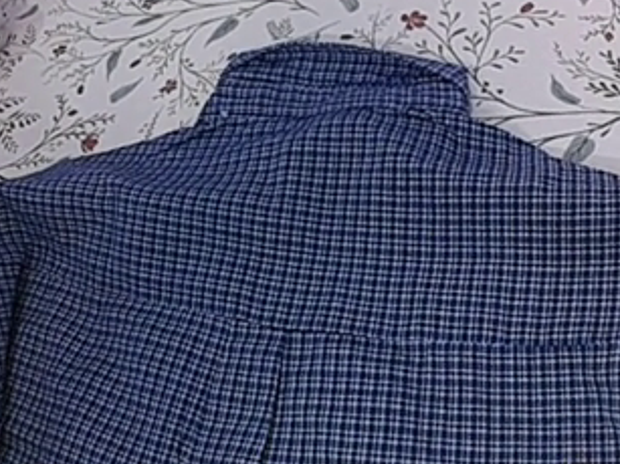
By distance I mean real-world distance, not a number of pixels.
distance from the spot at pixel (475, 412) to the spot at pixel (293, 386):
0.095 meters
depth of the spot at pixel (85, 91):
0.528 meters
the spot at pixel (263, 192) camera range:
0.400 meters
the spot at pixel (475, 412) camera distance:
0.325 meters
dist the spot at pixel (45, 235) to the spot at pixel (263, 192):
0.162 meters
